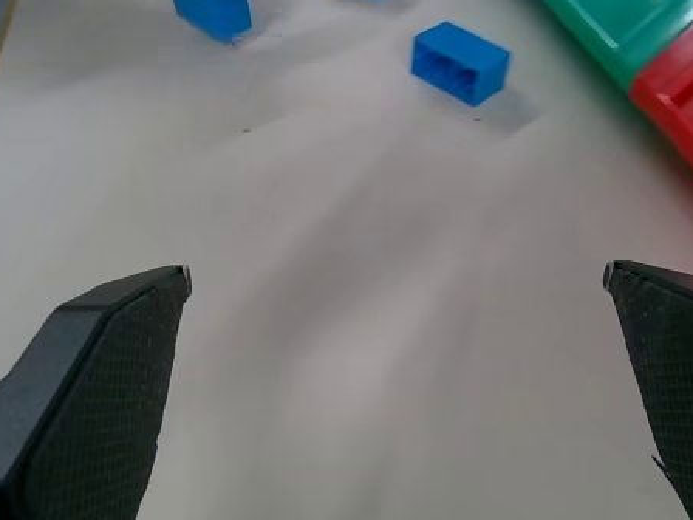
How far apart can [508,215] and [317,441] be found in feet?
0.29

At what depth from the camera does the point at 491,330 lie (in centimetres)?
15.7

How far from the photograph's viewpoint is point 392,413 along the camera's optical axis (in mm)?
143

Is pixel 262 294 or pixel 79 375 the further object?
pixel 262 294

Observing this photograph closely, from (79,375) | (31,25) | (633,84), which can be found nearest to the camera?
(79,375)

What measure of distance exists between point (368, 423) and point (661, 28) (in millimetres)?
141

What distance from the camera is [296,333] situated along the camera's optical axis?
0.523ft

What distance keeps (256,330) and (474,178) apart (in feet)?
0.28

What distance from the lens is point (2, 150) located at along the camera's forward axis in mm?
205

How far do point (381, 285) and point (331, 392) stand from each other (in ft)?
0.11

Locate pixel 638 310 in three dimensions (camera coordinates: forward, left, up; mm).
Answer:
(91, -44, -8)

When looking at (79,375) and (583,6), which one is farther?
(583,6)

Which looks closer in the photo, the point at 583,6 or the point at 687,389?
the point at 687,389

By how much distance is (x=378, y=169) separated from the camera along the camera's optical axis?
0.20 metres

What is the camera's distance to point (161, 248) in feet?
0.59

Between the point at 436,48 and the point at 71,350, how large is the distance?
183 mm

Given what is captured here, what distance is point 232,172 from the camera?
0.662 ft

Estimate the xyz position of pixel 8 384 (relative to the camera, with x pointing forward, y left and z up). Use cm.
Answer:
(6.5, 3.5, -1.3)

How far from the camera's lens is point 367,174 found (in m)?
0.20

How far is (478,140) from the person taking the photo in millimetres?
210

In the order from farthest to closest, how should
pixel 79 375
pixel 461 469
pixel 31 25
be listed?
pixel 31 25
pixel 461 469
pixel 79 375

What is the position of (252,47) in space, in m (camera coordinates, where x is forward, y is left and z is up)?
(0.251, 0.039, 0.088)

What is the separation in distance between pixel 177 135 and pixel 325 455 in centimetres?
12.7
